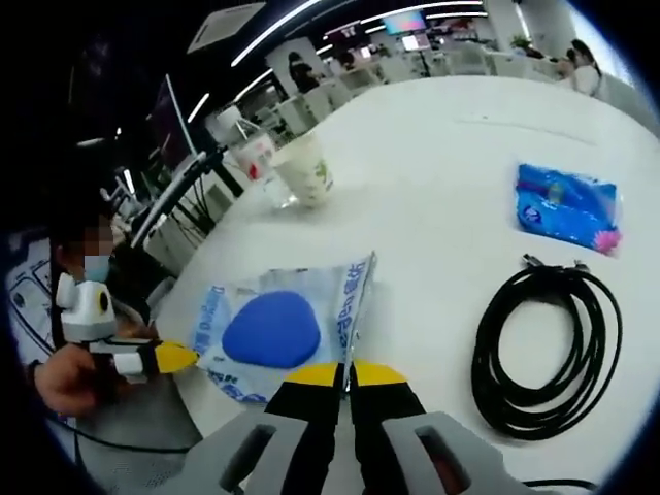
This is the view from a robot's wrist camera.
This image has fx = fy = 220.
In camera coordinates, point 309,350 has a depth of 14.0 centimetres.
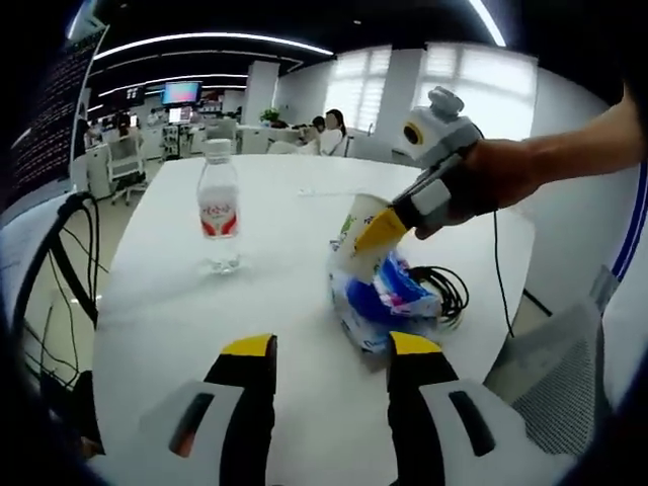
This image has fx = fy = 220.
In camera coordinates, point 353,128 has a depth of 369.6 centimetres.
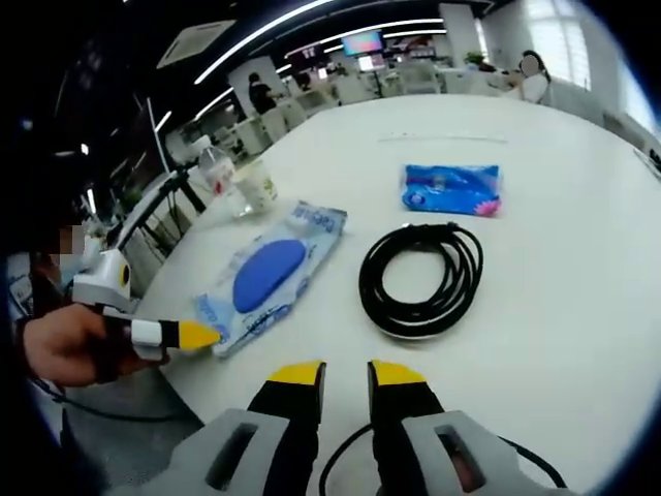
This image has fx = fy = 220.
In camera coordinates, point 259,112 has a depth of 267.3 centimetres.
